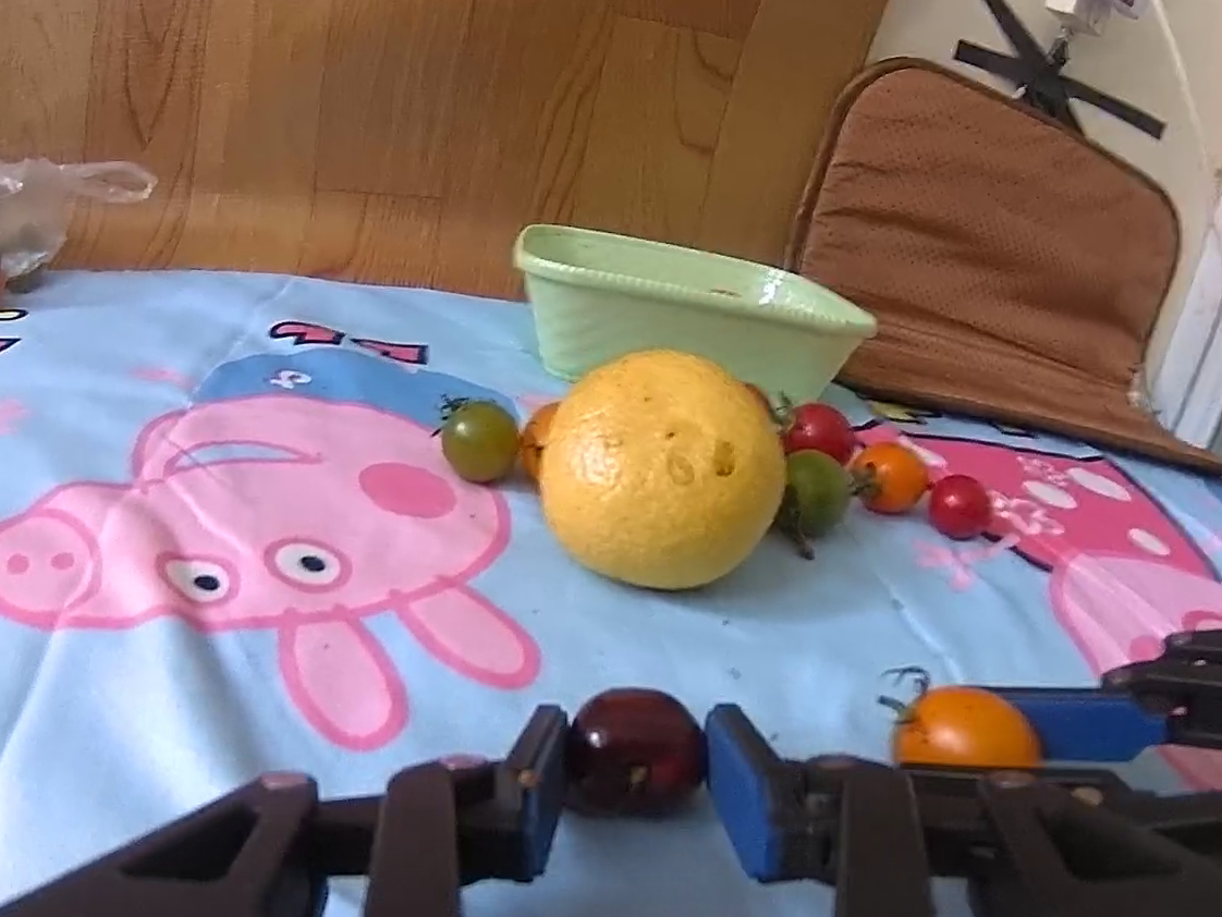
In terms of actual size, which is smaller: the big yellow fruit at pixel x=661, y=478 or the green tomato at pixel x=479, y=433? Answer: The green tomato
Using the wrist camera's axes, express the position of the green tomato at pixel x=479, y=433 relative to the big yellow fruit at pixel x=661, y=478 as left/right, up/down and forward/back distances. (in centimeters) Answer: 5.7 cm left; 1.8 cm up; 5.1 cm forward
